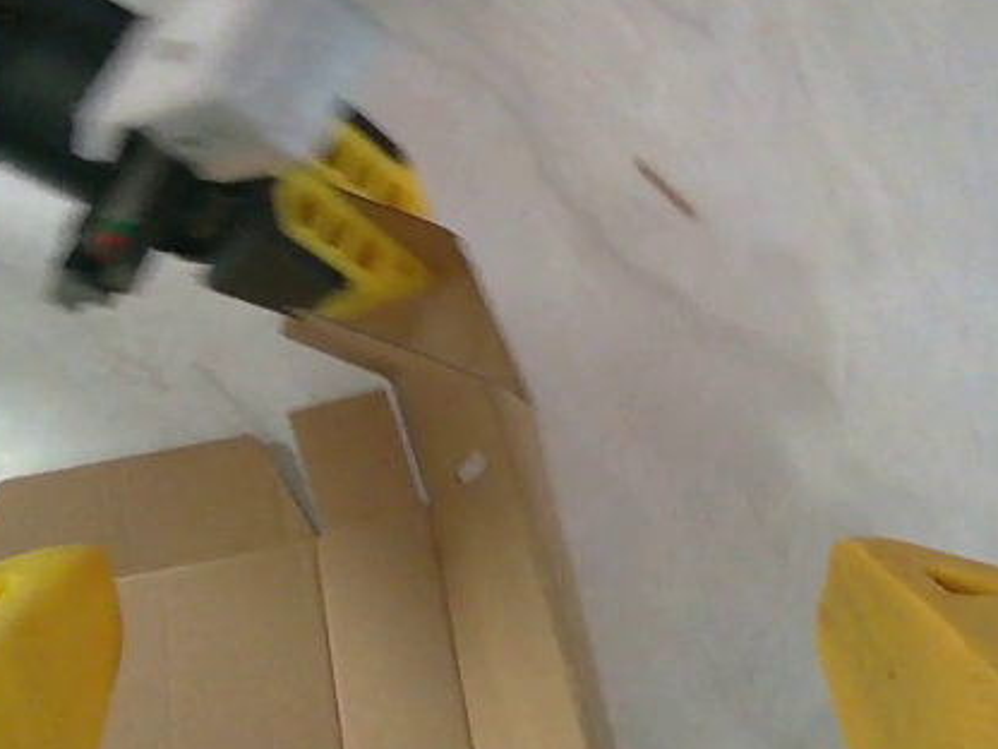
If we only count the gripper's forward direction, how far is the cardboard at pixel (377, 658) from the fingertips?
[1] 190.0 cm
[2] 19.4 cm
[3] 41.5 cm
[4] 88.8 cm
2
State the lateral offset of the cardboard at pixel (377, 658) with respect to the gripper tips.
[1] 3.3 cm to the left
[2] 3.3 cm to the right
1
